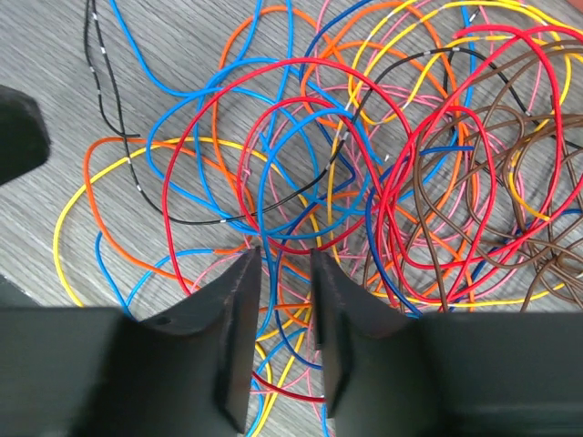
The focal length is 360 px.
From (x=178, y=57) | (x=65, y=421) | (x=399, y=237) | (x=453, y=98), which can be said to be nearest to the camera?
(x=65, y=421)

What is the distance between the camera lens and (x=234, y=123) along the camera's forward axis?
173mm

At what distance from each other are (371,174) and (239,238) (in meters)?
0.08

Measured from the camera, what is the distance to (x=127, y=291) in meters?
0.19

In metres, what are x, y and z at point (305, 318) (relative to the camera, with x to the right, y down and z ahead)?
(0.006, 0.049, 0.176)

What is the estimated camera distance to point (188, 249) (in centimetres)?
17.1

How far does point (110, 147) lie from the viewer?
0.590 feet

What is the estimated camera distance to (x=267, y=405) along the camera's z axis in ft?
0.60

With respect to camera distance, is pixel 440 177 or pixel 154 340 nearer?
pixel 154 340

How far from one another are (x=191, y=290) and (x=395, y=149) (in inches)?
4.67

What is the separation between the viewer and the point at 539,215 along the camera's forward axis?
0.479ft

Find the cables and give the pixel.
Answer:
(364, 173)

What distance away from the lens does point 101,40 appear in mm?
174

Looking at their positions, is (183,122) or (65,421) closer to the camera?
(65,421)

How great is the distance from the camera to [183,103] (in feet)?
0.53

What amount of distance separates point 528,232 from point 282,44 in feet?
0.46

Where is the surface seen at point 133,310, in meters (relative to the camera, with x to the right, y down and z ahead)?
(-0.084, 0.049, 0.186)

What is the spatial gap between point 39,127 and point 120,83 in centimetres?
13.1
